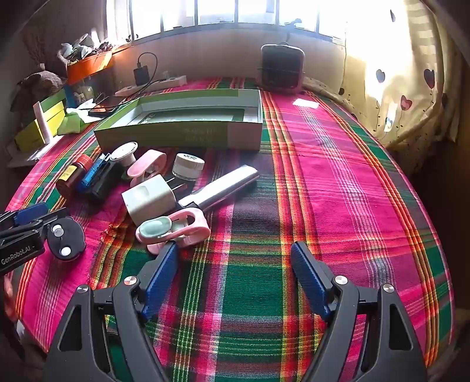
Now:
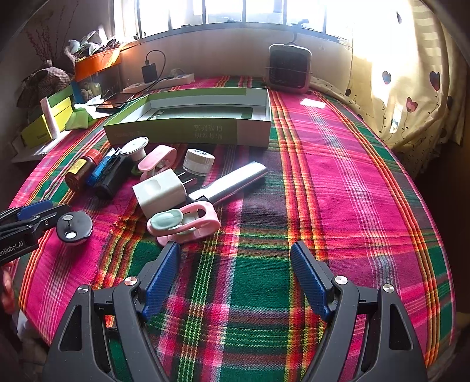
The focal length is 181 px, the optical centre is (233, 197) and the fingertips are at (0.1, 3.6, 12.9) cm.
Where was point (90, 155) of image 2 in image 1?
[80, 161]
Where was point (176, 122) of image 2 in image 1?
[167, 126]
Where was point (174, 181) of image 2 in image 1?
[163, 187]
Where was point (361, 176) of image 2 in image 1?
[355, 177]
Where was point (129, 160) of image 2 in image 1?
[119, 166]
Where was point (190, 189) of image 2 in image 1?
[180, 195]
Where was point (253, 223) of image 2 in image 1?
[244, 229]
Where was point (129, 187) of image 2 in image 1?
[119, 194]
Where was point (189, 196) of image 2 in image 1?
[179, 203]
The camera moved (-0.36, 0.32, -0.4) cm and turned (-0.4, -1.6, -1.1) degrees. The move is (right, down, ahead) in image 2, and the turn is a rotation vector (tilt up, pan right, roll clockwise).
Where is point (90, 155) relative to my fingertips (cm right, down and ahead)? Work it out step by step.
Match in image 1: (80, 161)
Lens distortion: too large to triangulate
Estimated depth ≈ 17.1 cm
Right of the camera ≈ -18.1 cm
Down from the camera ≈ -5.3 cm
From the fingertips = (right, down, depth) − fingertips = (-18.1, -5.3, 17.1) − (0.1, 3.6, 12.9) = (-18.2, -8.9, 4.2) cm
Would closing now pinch that exact spot? no
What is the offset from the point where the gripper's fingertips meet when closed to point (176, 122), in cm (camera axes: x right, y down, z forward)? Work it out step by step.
Match in image 1: (167, 126)
Lens distortion: too large to triangulate
Estimated depth ≈ 19.7 cm
Right of the camera ≈ -6.9 cm
Down from the camera ≈ -8.9 cm
From the fingertips = (right, down, depth) − fingertips = (-6.9, -8.9, 19.7) − (0.1, 3.6, 12.9) = (-7.0, -12.5, 6.8) cm
Would closing now pinch that exact spot? no
